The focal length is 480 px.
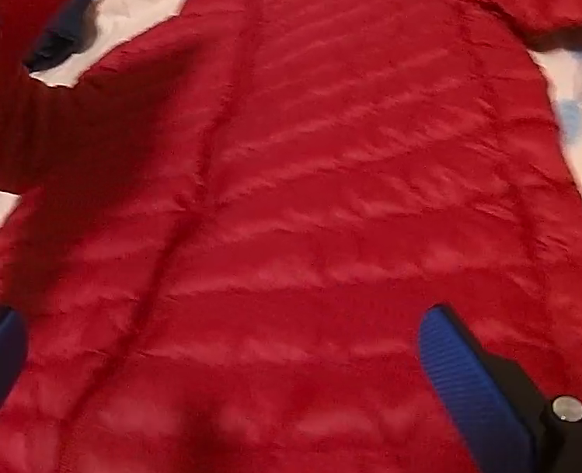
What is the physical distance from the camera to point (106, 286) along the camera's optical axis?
0.785ft

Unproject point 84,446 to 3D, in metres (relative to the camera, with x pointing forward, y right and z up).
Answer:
(0.158, -0.075, -0.083)

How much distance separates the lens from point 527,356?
0.14 metres

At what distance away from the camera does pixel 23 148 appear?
0.36 metres

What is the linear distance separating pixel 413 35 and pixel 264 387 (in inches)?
9.05

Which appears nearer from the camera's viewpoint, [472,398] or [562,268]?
[472,398]

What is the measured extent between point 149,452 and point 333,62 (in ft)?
0.83

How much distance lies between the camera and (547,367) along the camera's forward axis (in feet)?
0.46

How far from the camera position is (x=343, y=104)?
0.876 feet

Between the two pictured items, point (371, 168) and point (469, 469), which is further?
point (371, 168)

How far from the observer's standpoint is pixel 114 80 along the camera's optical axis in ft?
1.43

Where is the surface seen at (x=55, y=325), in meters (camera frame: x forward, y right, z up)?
(0.234, -0.125, -0.052)

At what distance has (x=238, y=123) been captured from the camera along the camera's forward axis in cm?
30.3

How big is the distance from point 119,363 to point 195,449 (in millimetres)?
63

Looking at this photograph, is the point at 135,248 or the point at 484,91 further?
the point at 135,248

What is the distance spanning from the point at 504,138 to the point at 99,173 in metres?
0.28

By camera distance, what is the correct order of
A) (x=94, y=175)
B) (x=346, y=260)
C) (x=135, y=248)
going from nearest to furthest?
(x=346, y=260) < (x=135, y=248) < (x=94, y=175)

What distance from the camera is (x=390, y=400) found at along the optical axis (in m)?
0.15

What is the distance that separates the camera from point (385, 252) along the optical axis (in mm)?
195

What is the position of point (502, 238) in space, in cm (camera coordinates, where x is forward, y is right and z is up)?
(18.2, 8.6, -0.3)

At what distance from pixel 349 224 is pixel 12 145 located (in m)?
0.30

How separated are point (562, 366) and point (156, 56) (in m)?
0.43

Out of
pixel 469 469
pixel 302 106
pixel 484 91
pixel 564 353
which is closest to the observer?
pixel 469 469
